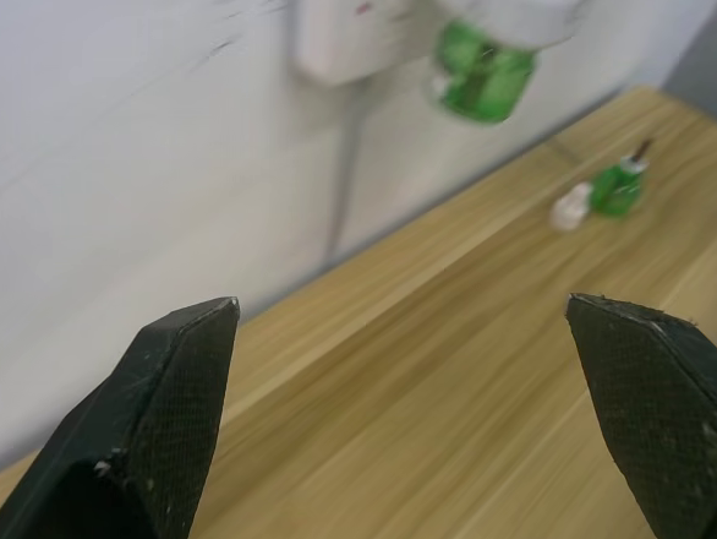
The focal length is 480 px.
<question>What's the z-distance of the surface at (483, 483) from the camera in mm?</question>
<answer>286 mm.</answer>
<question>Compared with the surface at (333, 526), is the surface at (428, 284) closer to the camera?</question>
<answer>No.</answer>
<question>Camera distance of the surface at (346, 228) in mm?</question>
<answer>357 mm.</answer>
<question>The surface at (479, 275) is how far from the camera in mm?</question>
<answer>390 mm.</answer>
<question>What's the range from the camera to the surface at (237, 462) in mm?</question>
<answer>286 mm.</answer>
